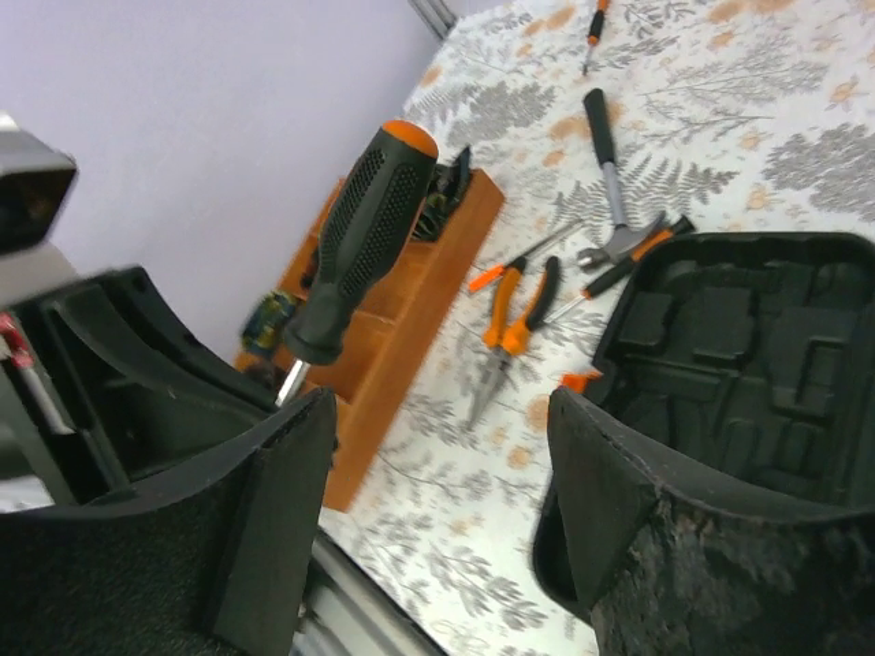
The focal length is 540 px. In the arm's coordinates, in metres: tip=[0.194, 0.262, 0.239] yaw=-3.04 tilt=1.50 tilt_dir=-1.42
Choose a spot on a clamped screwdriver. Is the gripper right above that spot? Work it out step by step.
Clamped screwdriver: at (375, 211)
Going straight down, the gripper lands at: (692, 555)
Gap right in the picture: about -0.012 m
Gap up in the picture: about 0.069 m
Picture right, in the arm's axes = (cos(yaw), sin(yaw)) = (cos(-3.04), sin(-3.04)) = (-0.995, -0.101)
Picture up, in the arm's axes = (-sin(yaw), cos(yaw)) = (0.101, -0.995)
Move = gap right * picture right + gap up * picture up = -0.012 * (-0.995, -0.101) + 0.069 * (0.101, -0.995) = (0.019, -0.067) m
Goal = tip + move = (0.194, 0.262) + (0.019, -0.067) = (0.213, 0.195) m
Distance to move = sqrt(0.019^2 + (-0.067)^2) = 0.070 m
Lined up (within 0.02 m)? 0.070 >= 0.02, so no
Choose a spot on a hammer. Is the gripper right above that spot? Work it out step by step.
Hammer: at (624, 239)
Going straight down, the gripper lands at: (692, 555)
Gap right in the picture: about 0.013 m, ignoring height (the point only appears left of the landing spot because of the viewpoint)
Gap up in the picture: about 0.229 m
Picture right, in the arm's axes = (cos(yaw), sin(yaw)) = (cos(-3.04), sin(-3.04)) = (-0.995, -0.101)
Picture up, in the arm's axes = (-sin(yaw), cos(yaw)) = (0.101, -0.995)
Move = gap right * picture right + gap up * picture up = 0.013 * (-0.995, -0.101) + 0.229 * (0.101, -0.995) = (0.010, -0.229) m
Goal = tip + move = (0.194, 0.262) + (0.010, -0.229) = (0.204, 0.033) m
Distance to move = sqrt(0.010^2 + (-0.229)^2) = 0.229 m
Lined up (within 0.02 m)? 0.229 >= 0.02, so no
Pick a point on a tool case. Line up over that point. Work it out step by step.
Tool case: at (733, 356)
Going straight down, the gripper lands at: (692, 555)
Gap right in the picture: about 0.057 m
Gap up in the picture: about 0.098 m
Picture right, in the arm's axes = (cos(yaw), sin(yaw)) = (cos(-3.04), sin(-3.04)) = (-0.995, -0.101)
Picture up, in the arm's axes = (-sin(yaw), cos(yaw)) = (0.101, -0.995)
Move = gap right * picture right + gap up * picture up = 0.057 * (-0.995, -0.101) + 0.098 * (0.101, -0.995) = (-0.047, -0.103) m
Goal = tip + move = (0.194, 0.262) + (-0.047, -0.103) = (0.147, 0.159) m
Distance to move = sqrt((-0.047)^2 + (-0.103)^2) = 0.113 m
Lined up to begin with (within 0.02 m)? 0.113 >= 0.02, so no
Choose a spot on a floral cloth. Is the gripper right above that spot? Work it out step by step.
Floral cloth: at (743, 99)
Going straight down, the gripper lands at: (692, 555)
Gap right in the picture: about 0.128 m
Gap up in the picture: about 0.329 m
Picture right, in the arm's axes = (cos(yaw), sin(yaw)) = (cos(-3.04), sin(-3.04)) = (-0.995, -0.101)
Picture up, in the arm's axes = (-sin(yaw), cos(yaw)) = (0.101, -0.995)
Move = gap right * picture right + gap up * picture up = 0.128 * (-0.995, -0.101) + 0.329 * (0.101, -0.995) = (-0.094, -0.340) m
Goal = tip + move = (0.194, 0.262) + (-0.094, -0.340) = (0.100, -0.078) m
Distance to move = sqrt((-0.094)^2 + (-0.340)^2) = 0.353 m
Lined up (within 0.02 m)? 0.353 >= 0.02, so no
